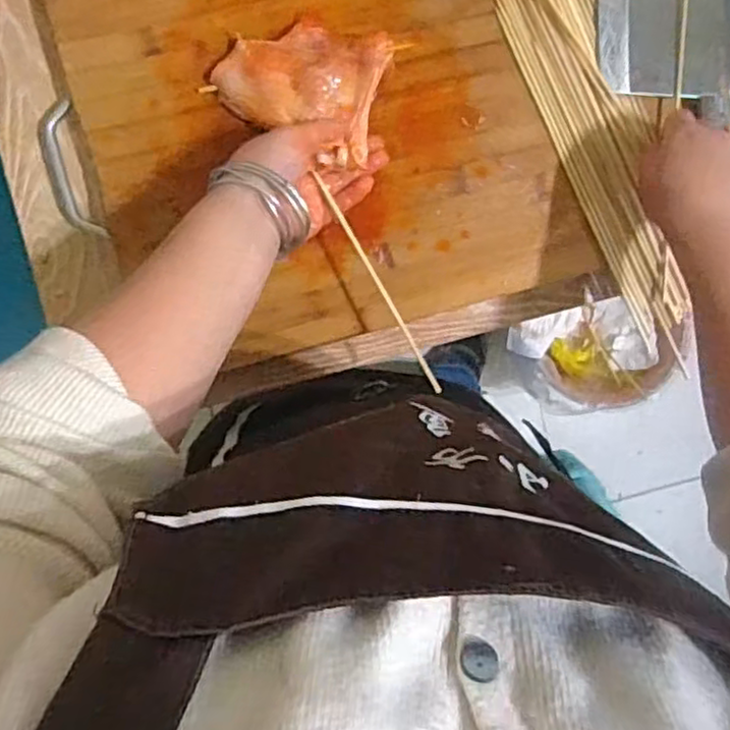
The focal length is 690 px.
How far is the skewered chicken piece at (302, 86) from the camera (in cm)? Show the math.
Opposite edges: (214, 65), (372, 105)
Physical span: about 11.7 cm
Span in pixels = sqrt((372 - 214)^2 + (105 - 65)^2) = 163 px
Distance from the camera = focal length * physical span / span in pixels = 690 * 11.7 / 163 = 49.5 cm
